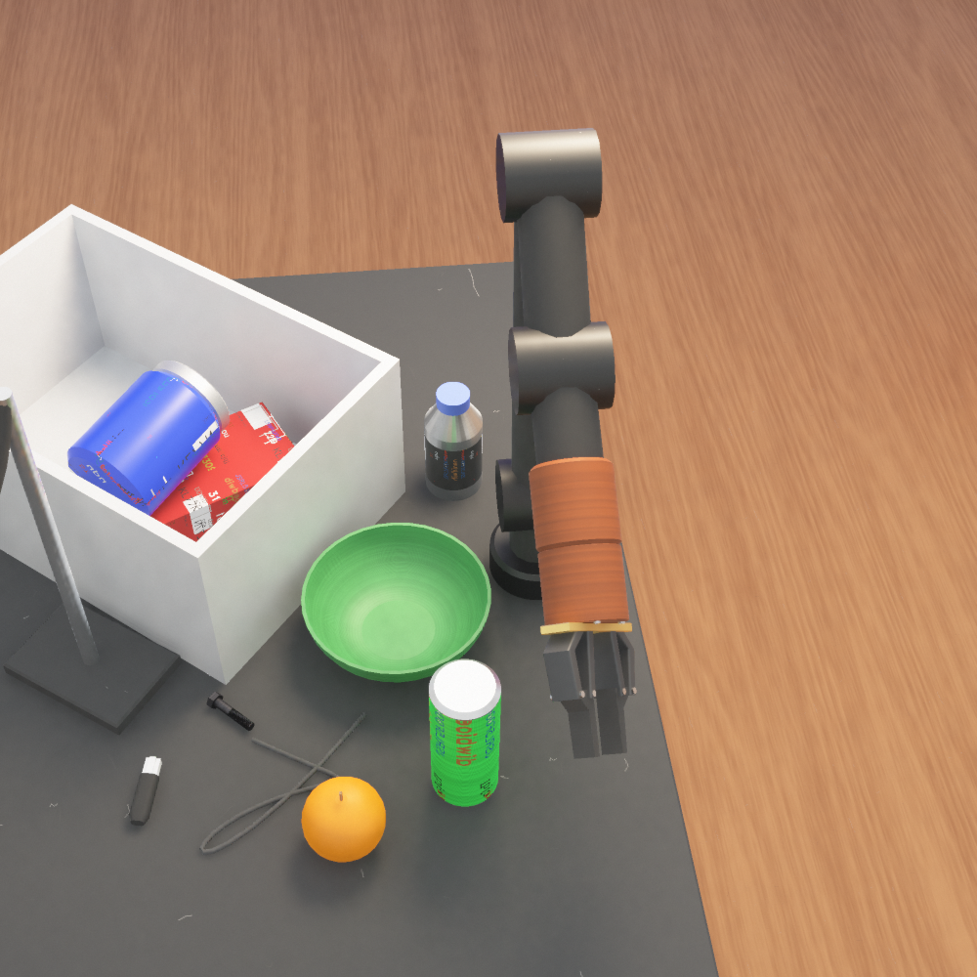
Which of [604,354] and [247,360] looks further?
[247,360]

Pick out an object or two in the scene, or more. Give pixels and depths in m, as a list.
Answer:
- plug (146, 791): 1.127 m
- bowl (396, 601): 1.263 m

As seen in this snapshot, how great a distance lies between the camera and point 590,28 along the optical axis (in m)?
3.17

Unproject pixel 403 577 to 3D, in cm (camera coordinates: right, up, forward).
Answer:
(-7.5, -7.9, 127.2)

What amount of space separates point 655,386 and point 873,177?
0.76m

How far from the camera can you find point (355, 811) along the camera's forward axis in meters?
1.07

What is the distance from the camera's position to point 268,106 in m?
2.96

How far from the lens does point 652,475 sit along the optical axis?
2296 mm

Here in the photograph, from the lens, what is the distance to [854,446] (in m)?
2.34

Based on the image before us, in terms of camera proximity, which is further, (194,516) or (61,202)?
(61,202)

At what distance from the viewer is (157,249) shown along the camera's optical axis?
4.326ft

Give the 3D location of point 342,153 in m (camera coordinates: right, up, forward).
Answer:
(-0.289, 0.662, 2.853)

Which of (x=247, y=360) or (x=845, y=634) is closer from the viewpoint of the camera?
(x=247, y=360)

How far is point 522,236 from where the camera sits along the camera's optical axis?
1015mm

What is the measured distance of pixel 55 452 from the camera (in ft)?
4.52

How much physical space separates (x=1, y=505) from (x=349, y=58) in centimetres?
207.3

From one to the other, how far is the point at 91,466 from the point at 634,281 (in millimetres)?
1581

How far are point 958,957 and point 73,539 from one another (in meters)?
1.21
